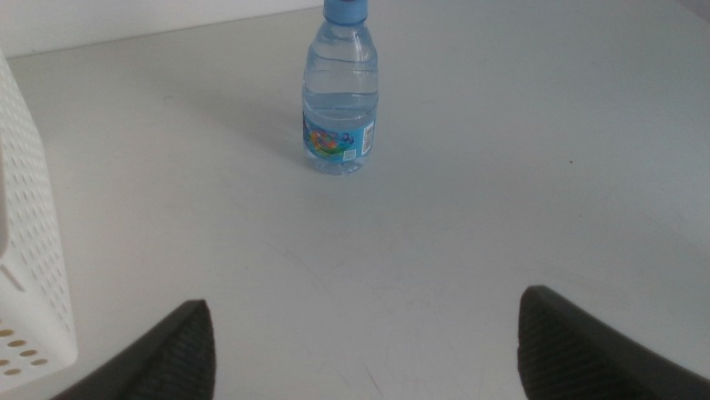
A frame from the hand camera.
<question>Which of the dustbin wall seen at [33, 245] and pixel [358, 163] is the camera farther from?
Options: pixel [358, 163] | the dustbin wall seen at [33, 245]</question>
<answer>pixel [358, 163]</answer>
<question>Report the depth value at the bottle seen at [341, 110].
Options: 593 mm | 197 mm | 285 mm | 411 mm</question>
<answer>411 mm</answer>
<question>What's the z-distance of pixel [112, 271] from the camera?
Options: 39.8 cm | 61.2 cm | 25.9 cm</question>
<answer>39.8 cm</answer>
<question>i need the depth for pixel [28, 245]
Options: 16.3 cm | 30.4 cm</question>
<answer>30.4 cm</answer>
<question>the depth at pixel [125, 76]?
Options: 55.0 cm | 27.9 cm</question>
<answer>55.0 cm</answer>
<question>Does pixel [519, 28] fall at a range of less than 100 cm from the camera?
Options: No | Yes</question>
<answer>Yes</answer>
